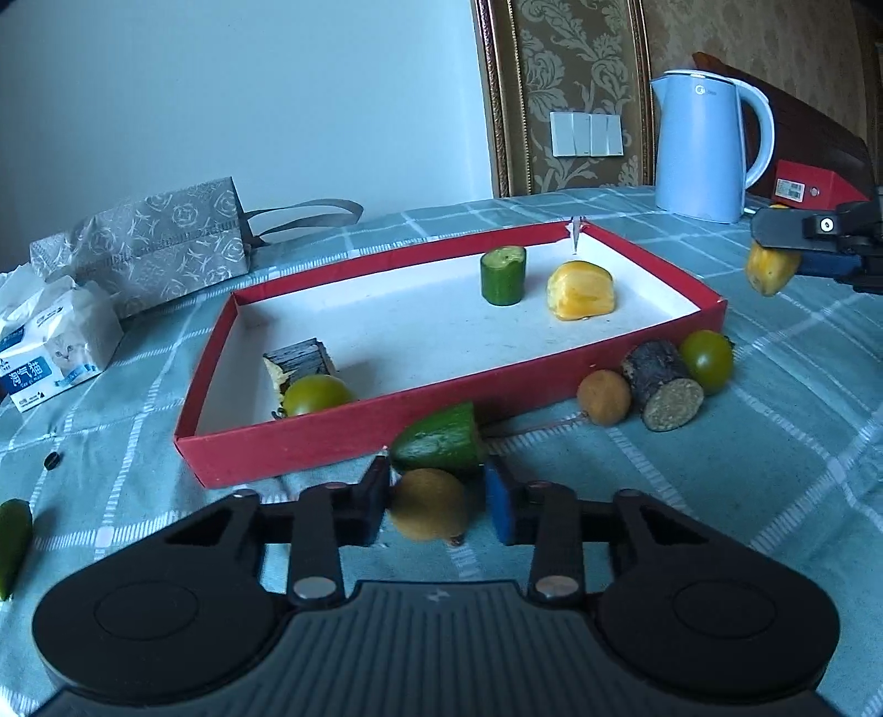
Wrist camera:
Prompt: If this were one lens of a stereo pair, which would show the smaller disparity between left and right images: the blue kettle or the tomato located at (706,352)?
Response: the blue kettle

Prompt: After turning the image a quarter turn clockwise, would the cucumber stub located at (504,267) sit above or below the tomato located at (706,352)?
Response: above

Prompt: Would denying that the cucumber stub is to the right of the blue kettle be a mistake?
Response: no

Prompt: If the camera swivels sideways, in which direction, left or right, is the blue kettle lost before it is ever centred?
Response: left

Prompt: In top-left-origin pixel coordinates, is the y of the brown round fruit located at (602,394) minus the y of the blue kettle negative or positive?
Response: positive

